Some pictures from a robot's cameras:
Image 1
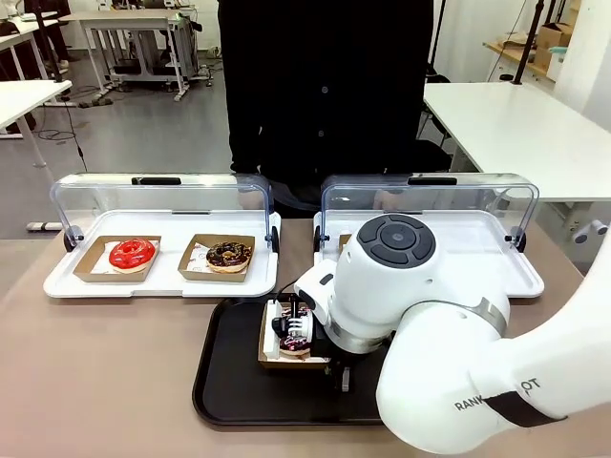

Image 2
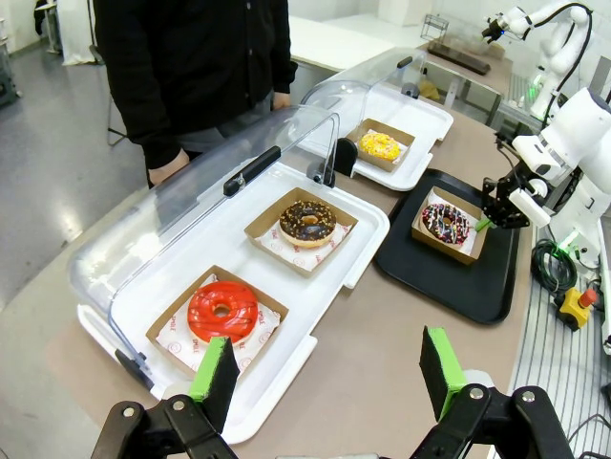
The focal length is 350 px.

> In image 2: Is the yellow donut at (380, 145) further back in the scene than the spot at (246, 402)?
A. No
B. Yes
B. Yes
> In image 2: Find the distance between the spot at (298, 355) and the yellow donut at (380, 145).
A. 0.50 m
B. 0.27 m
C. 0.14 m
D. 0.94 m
A. 0.50 m
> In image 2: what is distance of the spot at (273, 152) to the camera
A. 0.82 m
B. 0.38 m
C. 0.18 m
B. 0.38 m
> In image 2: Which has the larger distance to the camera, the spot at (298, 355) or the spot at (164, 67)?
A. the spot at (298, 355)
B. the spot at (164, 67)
B. the spot at (164, 67)
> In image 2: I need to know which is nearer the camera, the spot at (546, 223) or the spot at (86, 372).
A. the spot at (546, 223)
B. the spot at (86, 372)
B. the spot at (86, 372)
